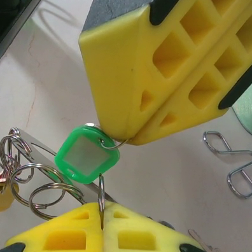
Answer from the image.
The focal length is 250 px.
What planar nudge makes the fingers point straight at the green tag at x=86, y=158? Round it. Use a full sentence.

Pointing the fingers straight at the green tag at x=86, y=158 calls for a shift of 1 cm to the left and 2 cm up.

